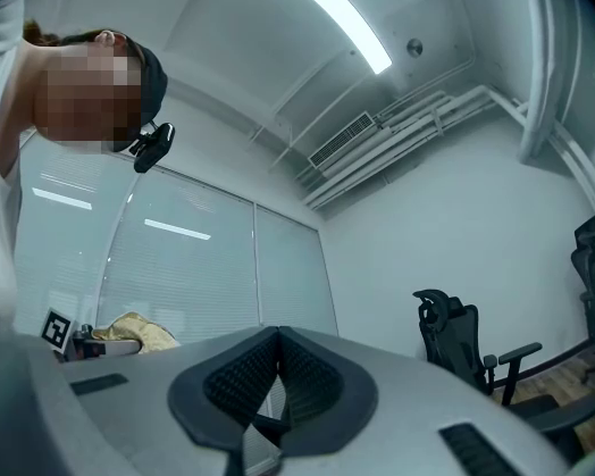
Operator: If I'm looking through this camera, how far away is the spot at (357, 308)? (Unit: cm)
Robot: Approximately 197.0 cm
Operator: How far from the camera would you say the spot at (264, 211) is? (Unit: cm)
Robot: Approximately 184.3 cm
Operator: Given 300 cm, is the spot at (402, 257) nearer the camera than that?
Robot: Yes
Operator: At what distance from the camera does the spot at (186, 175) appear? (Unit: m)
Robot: Approximately 1.288 m
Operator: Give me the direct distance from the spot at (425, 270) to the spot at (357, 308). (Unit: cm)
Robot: Approximately 88.8 cm
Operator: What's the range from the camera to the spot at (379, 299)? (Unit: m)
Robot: Approximately 1.836 m
